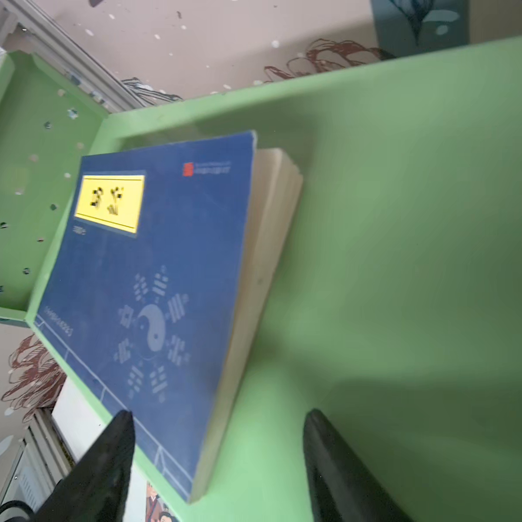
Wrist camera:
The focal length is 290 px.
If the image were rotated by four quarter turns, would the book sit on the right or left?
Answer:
left
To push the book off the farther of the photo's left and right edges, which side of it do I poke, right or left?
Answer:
left
